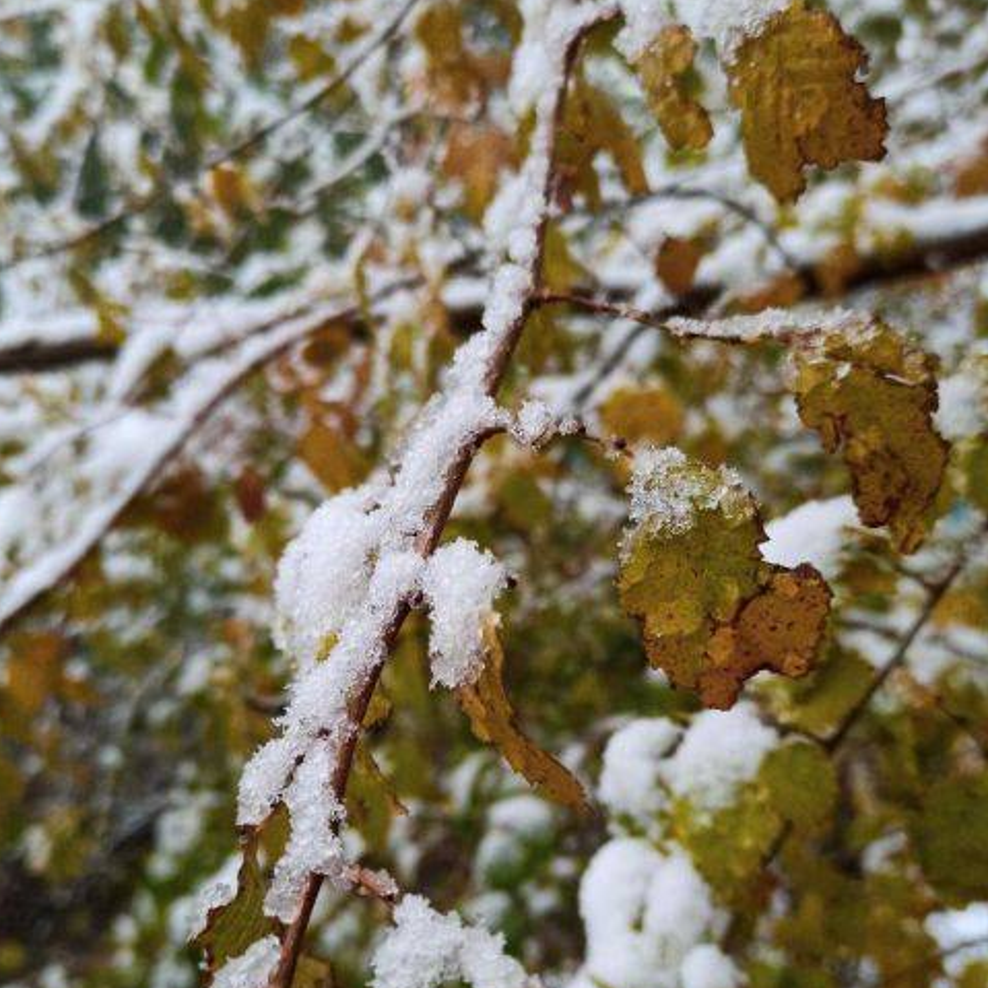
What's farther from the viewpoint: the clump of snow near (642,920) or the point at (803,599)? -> The clump of snow near (642,920).
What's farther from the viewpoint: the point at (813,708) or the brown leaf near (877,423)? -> The point at (813,708).
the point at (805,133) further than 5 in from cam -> yes
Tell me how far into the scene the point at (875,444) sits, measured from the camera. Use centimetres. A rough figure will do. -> Depth: 24 cm.
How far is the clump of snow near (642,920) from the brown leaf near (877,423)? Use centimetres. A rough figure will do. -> approx 23 cm
